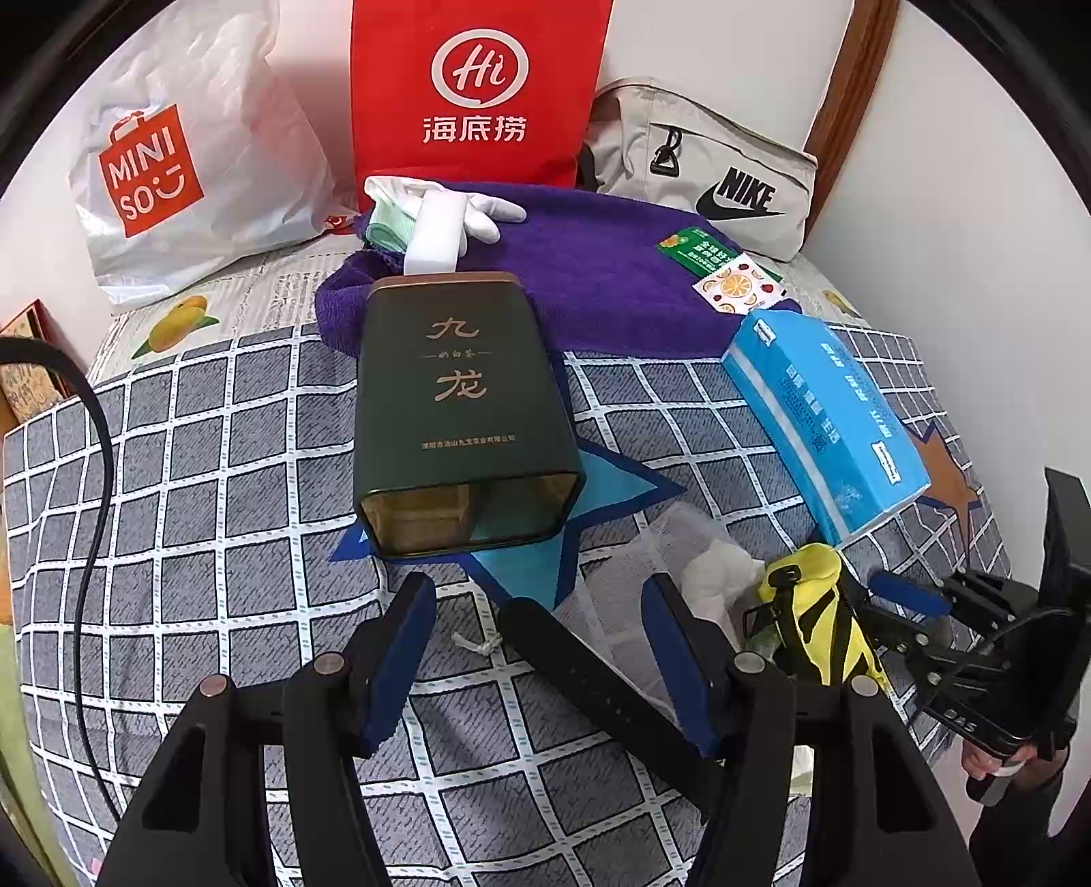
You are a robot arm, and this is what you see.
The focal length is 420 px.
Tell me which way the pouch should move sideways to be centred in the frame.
left
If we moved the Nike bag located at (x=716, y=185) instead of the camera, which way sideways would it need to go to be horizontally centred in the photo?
left
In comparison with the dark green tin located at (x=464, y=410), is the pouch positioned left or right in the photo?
right
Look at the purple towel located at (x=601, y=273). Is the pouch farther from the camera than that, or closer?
closer
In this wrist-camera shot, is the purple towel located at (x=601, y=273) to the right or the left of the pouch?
left
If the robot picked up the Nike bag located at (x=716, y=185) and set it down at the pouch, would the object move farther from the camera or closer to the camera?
closer
